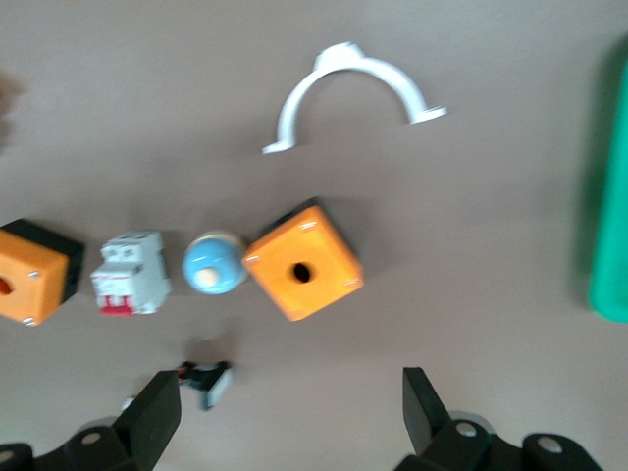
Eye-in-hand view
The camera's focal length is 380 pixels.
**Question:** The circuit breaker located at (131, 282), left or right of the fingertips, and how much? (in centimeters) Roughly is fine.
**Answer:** 16 centimeters left.

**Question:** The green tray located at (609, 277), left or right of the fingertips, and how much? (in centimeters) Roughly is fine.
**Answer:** 29 centimeters right.

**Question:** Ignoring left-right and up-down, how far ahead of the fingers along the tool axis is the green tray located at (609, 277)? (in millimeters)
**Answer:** 193 millimeters.

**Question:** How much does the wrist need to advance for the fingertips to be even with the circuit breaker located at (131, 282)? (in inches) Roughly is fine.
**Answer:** 7 inches.

